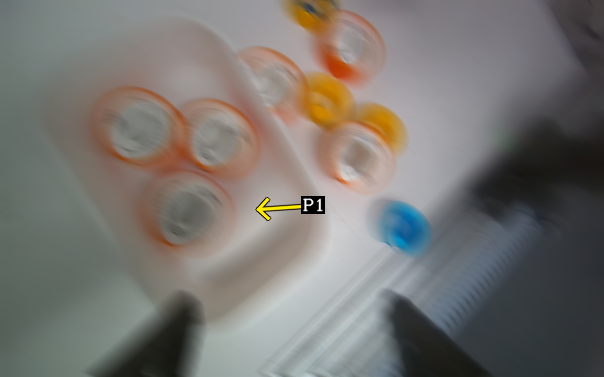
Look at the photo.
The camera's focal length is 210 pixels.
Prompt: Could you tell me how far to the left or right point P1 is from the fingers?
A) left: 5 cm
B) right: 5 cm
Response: A)

